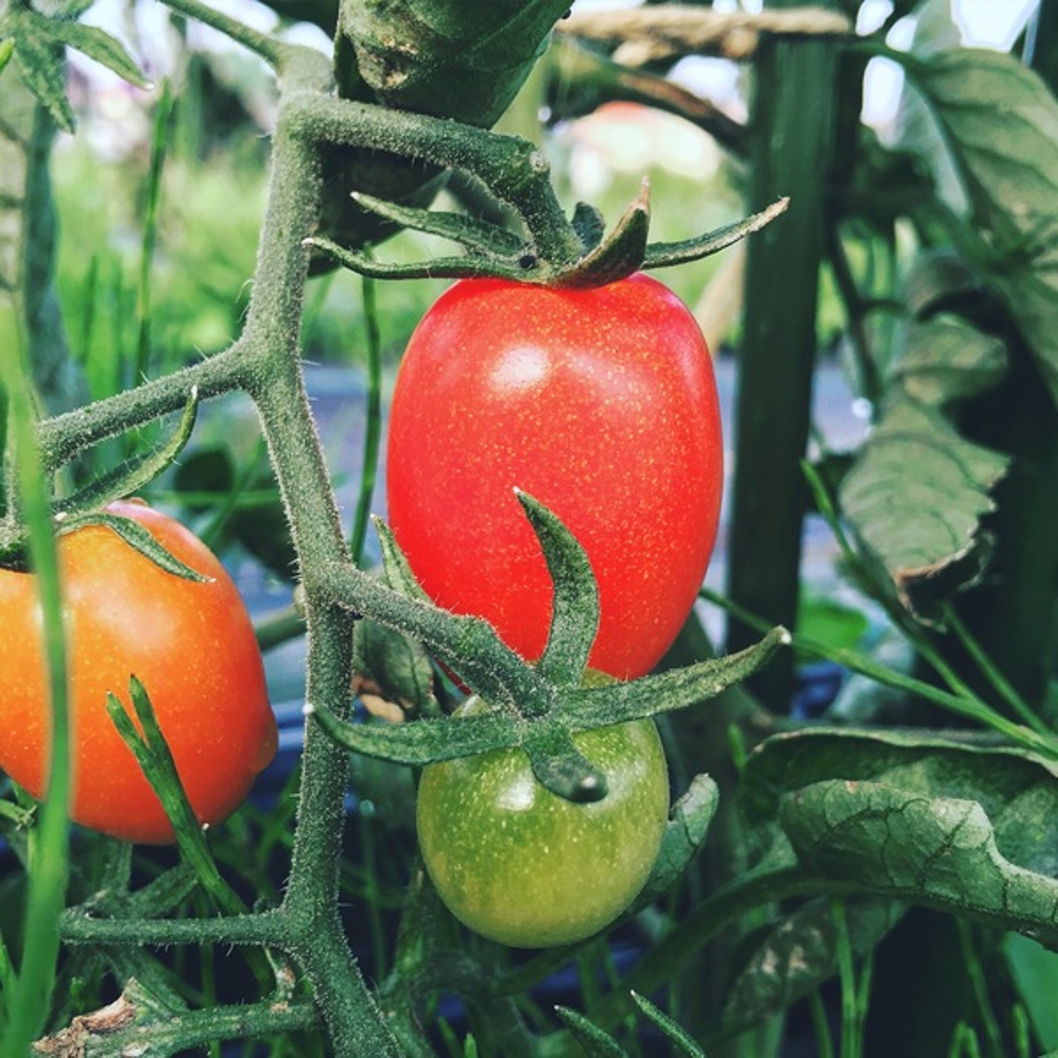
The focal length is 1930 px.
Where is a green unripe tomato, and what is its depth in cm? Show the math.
Position in the image: (543, 838)
Edges: (427, 871), (667, 801)
Size in the image = sqrt((667 - 427)^2 + (871 - 801)^2) = 250 px
Physical size: about 2.4 cm
Distance = focal length * physical size / size in the image = 1930 * 2.4 / 250 = 18.5 cm
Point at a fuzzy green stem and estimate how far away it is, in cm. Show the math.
Position in the image: (321, 618)
Edges: (279, 124), (342, 1055)
Size in the image = sqrt((342 - 279)^2 + (1055 - 124)^2) = 933 px
Physical size: about 9.1 cm
Distance = focal length * physical size / size in the image = 1930 * 9.1 / 933 = 18.8 cm
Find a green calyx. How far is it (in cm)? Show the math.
Position in the image: (538, 686)
Edges: (309, 707), (789, 640)
Size in the image = sqrt((789 - 309)^2 + (707 - 640)^2) = 485 px
Physical size: about 4.5 cm
Distance = focal length * physical size / size in the image = 1930 * 4.5 / 485 = 17.9 cm
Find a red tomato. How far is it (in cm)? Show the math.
Position in the image: (563, 448)
Edges: (506, 283), (626, 678)
Size in the image = sqrt((626 - 506)^2 + (678 - 283)^2) = 413 px
Physical size: about 4.2 cm
Distance = focal length * physical size / size in the image = 1930 * 4.2 / 413 = 19.6 cm
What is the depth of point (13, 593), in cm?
19.6
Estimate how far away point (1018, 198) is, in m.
0.277
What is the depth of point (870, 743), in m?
0.223
